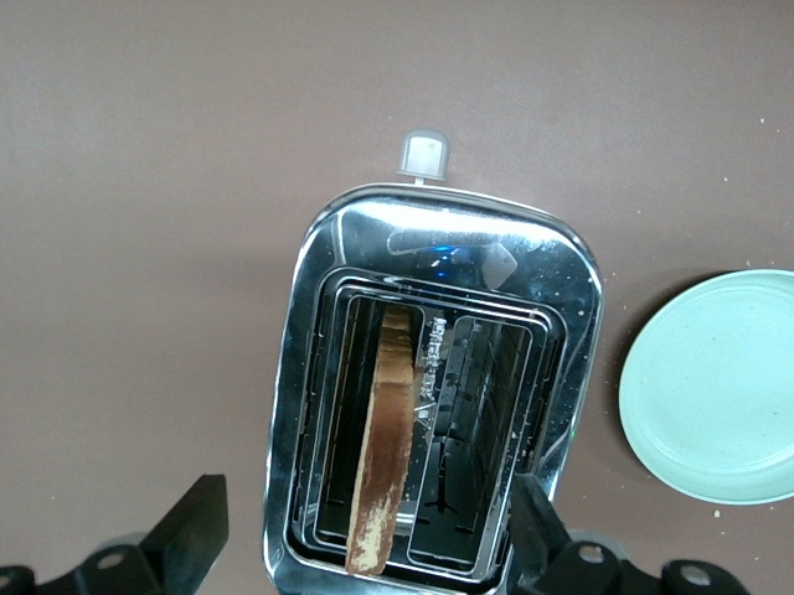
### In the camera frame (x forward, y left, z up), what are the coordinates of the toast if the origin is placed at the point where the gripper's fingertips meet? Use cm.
3.3, -0.3, 0.3

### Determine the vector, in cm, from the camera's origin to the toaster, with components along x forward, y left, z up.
23.5, -1.3, -4.6

